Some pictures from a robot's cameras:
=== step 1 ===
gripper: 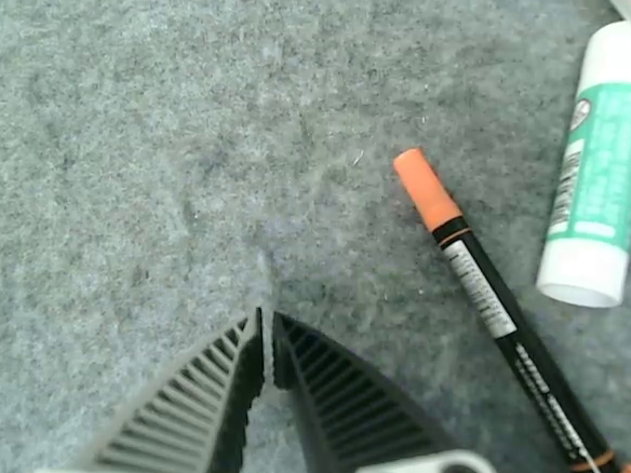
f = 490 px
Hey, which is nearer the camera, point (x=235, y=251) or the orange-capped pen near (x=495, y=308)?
the orange-capped pen near (x=495, y=308)
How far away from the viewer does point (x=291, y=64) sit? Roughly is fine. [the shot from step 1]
0.17 metres
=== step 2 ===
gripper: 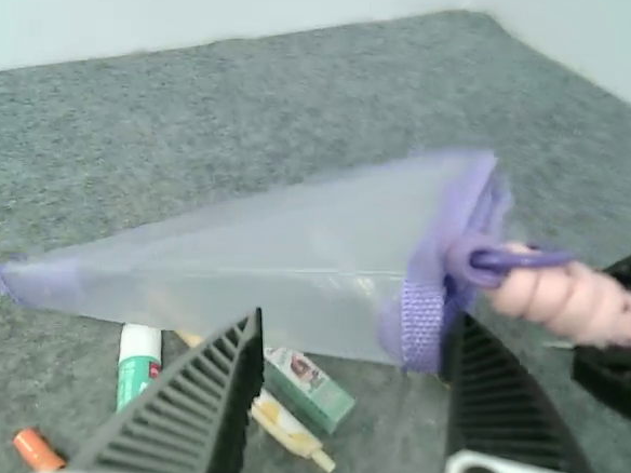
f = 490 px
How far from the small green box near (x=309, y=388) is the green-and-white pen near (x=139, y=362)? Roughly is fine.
0.08 metres
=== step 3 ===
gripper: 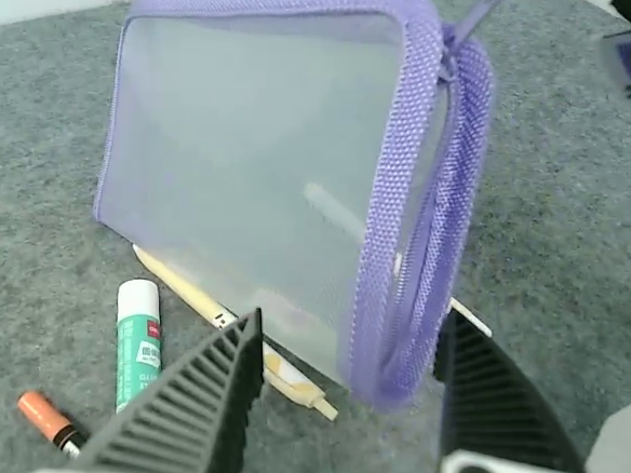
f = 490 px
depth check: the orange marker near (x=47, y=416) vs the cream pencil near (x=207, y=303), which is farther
the cream pencil
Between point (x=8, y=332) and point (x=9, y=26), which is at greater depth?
point (x=9, y=26)
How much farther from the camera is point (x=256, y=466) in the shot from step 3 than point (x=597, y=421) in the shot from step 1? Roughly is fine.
0.08 metres
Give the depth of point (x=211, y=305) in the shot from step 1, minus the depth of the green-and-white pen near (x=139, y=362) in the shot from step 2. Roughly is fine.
-0.08 metres
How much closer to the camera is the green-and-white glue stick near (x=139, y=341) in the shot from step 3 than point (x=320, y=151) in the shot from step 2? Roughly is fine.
0.19 metres
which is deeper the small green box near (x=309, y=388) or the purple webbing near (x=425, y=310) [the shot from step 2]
the small green box
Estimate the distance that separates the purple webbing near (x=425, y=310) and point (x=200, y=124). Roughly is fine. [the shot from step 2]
0.34 metres
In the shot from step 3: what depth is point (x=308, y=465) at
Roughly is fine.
0.22 metres
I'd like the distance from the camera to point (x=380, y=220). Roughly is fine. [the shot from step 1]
0.15 metres
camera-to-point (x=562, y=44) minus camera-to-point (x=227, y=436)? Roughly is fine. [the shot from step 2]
0.57 metres
